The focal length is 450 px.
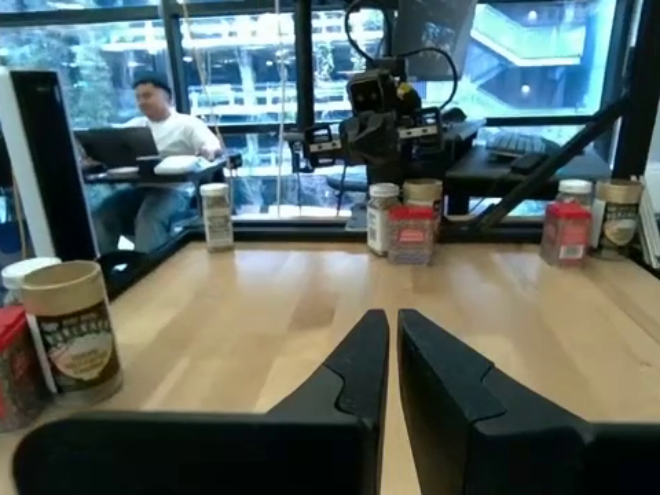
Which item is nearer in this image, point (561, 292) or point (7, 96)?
point (561, 292)

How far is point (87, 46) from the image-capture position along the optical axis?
321.2cm

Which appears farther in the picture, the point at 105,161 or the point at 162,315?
the point at 105,161

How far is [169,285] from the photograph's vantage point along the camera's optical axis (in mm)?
621

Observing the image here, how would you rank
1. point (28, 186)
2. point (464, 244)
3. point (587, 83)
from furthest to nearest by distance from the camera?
point (587, 83), point (28, 186), point (464, 244)

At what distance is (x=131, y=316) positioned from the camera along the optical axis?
1.754 feet

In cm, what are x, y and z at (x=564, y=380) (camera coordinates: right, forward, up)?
(20.5, 38.3, -11.6)

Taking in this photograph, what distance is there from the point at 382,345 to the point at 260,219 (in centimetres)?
78.6

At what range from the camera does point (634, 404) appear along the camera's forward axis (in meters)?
0.35

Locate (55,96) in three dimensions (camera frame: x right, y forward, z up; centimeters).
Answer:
(-76.4, 124.6, 41.9)

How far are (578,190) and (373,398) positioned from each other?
0.68m

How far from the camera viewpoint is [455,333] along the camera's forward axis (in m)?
0.47

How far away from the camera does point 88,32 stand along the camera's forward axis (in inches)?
125.47

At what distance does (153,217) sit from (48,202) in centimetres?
120.1

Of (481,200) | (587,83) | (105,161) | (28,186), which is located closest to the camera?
(481,200)

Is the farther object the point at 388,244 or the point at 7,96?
the point at 7,96

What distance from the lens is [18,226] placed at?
253.0 cm

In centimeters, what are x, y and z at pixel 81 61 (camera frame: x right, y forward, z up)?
(-179.7, 324.1, 134.9)

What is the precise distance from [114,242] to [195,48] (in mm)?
1564

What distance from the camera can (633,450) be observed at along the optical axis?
0.03 m

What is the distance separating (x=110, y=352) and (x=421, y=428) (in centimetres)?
37.2

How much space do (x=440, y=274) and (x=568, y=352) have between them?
0.720ft

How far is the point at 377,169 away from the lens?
69.6cm
